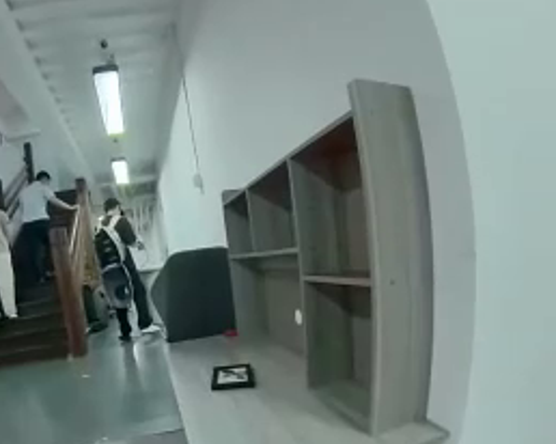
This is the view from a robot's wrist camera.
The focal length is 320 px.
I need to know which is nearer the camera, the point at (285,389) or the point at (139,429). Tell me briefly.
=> the point at (285,389)
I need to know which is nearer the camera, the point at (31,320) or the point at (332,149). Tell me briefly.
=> the point at (332,149)
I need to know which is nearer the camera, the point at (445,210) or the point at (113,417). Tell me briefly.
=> the point at (445,210)
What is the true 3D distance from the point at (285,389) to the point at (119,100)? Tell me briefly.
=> Roughly 9.1 feet.
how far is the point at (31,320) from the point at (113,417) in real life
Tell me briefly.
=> Just about 7.8 feet.
